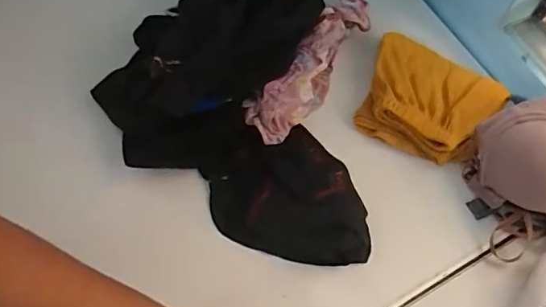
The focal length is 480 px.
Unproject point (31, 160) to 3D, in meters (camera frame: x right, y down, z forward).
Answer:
(-0.319, 0.007, 0.682)

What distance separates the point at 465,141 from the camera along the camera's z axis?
24.52 inches

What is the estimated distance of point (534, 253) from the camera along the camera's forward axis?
580mm

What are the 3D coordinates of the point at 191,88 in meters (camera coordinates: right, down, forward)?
(-0.097, -0.079, 0.586)

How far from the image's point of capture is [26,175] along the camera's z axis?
0.674m

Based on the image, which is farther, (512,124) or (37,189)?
(37,189)

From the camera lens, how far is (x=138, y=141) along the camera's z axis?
0.580 m

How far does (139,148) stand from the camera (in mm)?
584

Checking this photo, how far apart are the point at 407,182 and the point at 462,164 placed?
0.269 feet

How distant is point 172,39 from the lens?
0.624 m

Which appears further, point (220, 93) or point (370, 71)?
point (370, 71)

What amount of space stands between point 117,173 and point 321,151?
10.89 inches

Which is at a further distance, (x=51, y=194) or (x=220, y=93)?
(x=51, y=194)

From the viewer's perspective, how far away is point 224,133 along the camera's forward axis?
1.969 ft

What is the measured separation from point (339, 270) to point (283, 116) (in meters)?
0.207

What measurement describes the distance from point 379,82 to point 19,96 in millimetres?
509

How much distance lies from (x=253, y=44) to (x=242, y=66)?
0.100 ft

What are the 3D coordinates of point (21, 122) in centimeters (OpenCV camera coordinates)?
(-34.0, -4.4, 69.5)

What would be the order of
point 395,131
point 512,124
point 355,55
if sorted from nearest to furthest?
point 512,124 → point 395,131 → point 355,55

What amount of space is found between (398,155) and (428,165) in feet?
0.143

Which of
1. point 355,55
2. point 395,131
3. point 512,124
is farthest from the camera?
point 355,55

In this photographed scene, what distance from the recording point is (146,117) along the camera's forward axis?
57.5cm

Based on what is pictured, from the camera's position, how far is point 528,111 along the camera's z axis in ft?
1.874
